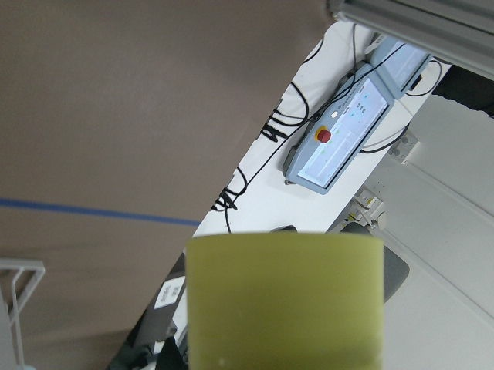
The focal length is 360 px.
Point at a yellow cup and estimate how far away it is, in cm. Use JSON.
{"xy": [283, 301], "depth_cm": 9.7}
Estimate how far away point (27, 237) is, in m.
0.406
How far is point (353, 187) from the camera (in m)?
1.116
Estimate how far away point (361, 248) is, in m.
0.107
